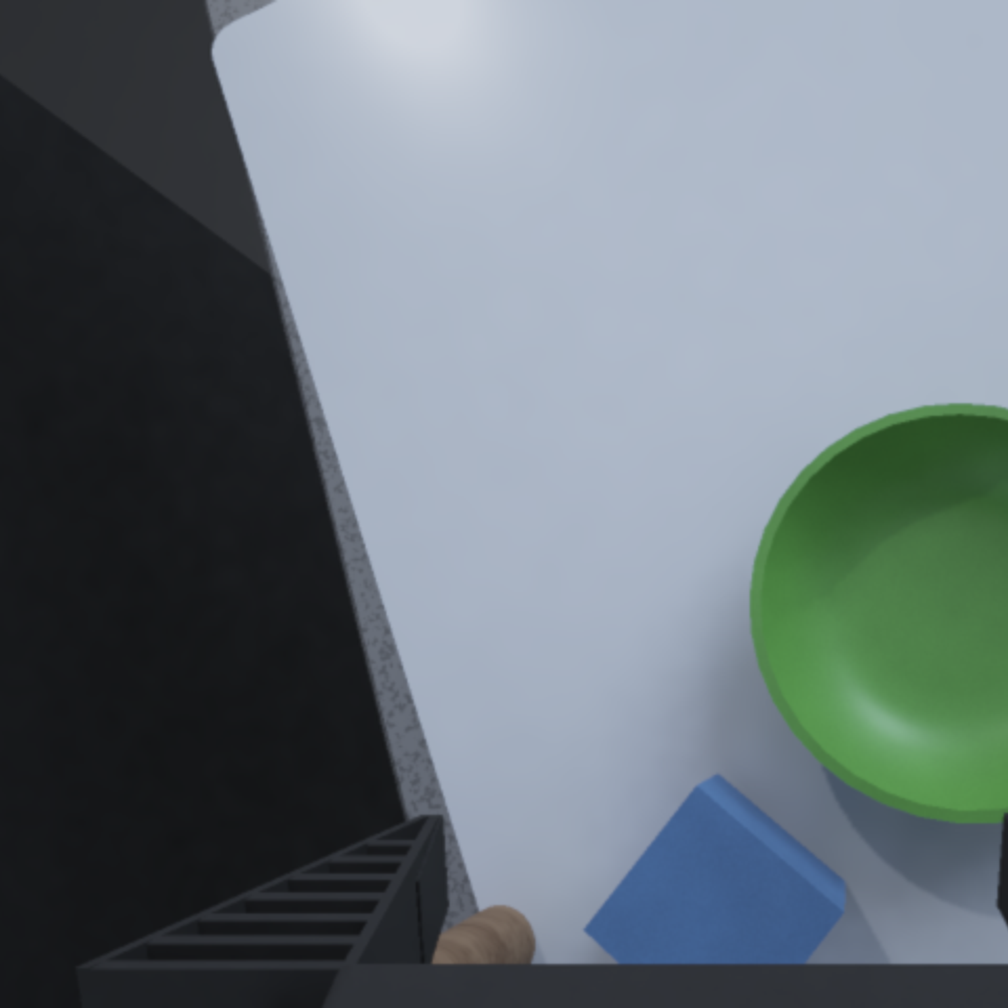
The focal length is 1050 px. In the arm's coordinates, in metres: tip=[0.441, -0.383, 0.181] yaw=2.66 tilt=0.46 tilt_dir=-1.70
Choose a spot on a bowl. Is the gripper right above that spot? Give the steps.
Bowl: at (967, 612)
Where the gripper would land: (770, 798)
Gap right in the picture: about 0.055 m
Gap up in the picture: about 0.049 m
Picture right, in the arm's axes = (cos(yaw), sin(yaw)) = (cos(2.66), sin(2.66)) = (-0.886, 0.463)
Picture up, in the arm's axes = (-sin(yaw), cos(yaw)) = (-0.463, -0.886)
Move = gap right * picture right + gap up * picture up = 0.055 * (-0.886, 0.463) + 0.049 * (-0.463, -0.886) = (-0.071, -0.018) m
Target = tip + move = (0.441, -0.383) + (-0.071, -0.018) = (0.370, -0.401) m
Distance to move = sqrt((-0.071)^2 + (-0.018)^2) = 0.073 m
Lined up (within 0.02 m)? 0.073 >= 0.02, so no
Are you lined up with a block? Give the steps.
Block: at (721, 891)
Where the gripper would land: (770, 798)
Gap right in the picture: about -0.008 m
Gap up in the picture: about -0.017 m
Picture right, in the arm's axes = (cos(yaw), sin(yaw)) = (cos(2.66), sin(2.66)) = (-0.886, 0.463)
Picture up, in the arm's axes = (-sin(yaw), cos(yaw)) = (-0.463, -0.886)
Move = gap right * picture right + gap up * picture up = -0.008 * (-0.886, 0.463) + (-0.017) * (-0.463, -0.886) = (0.015, 0.011) m
Target = tip + move = (0.441, -0.383) + (0.015, 0.011) = (0.456, -0.372) m
Distance to move = sqrt(0.015^2 + 0.011^2) = 0.019 m
Lined up (within 0.02 m)? 0.019 < 0.02, so yes
